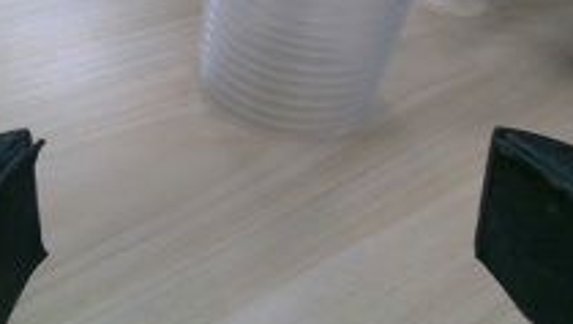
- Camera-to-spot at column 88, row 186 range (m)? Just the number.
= 0.178
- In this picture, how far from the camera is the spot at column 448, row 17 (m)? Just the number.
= 0.299
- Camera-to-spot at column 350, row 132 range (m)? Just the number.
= 0.221
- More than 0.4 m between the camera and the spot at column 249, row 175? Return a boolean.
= false
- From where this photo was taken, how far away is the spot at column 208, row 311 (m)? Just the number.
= 0.158
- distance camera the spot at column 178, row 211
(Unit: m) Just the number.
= 0.179
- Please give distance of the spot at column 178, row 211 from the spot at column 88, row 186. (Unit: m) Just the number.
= 0.029
